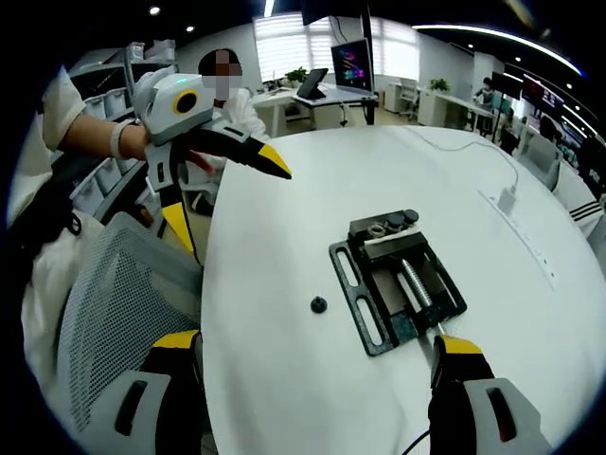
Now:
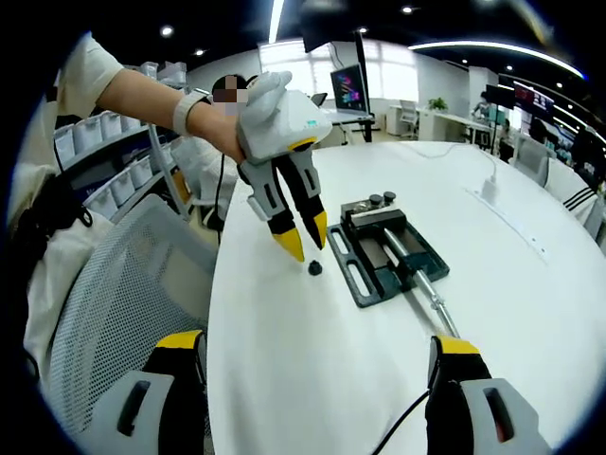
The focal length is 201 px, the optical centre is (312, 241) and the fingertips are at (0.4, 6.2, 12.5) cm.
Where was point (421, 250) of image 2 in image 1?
[441, 287]
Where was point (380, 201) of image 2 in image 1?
[399, 224]
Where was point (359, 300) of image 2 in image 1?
[369, 350]
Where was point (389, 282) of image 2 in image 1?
[405, 332]
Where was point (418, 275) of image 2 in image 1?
[437, 324]
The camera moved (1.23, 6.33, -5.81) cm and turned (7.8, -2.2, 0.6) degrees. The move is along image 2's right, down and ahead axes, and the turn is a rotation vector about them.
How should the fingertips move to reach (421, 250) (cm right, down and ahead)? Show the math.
Match in image 1: (441, 287)
Lens distortion: too large to triangulate
Depth by eye ≈ 23.1 cm
Right of the camera ≈ 14.0 cm
Down from the camera ≈ 1.2 cm
Offset = (right, down, depth) - fingertips = (14.0, 1.2, 23.1) - (0.4, 6.2, 12.5) = (13.6, -5.0, 10.6) cm
Would the fingertips close on that exact spot? no
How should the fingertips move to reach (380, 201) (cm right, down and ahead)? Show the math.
Match in image 1: (399, 224)
Lens distortion: small
Corrected for the turn = (399, 224) rotated by (-7.8, 2.2, -0.6) degrees = (408, 250)
Shift in y = 250 - 201 = 49 px
Pixels from centre = 250 - 241 = 9 px
Depth = (focal length × move down - pixels from centre × move ahead) / shift = (201 × 6.33 - 9 × (-5.81)) / 49 = (1272.33 - (-52.29)) / 49 = 1324.62 / 49 = 27.0 cm
Right of the camera ≈ 9.6 cm
Down from the camera ≈ -5.6 cm
Offset = (right, down, depth) - fingertips = (9.6, -5.6, 27.0) - (0.4, 6.2, 12.5) = (9.2, -11.8, 14.5) cm
Would the fingertips close on that exact spot? no
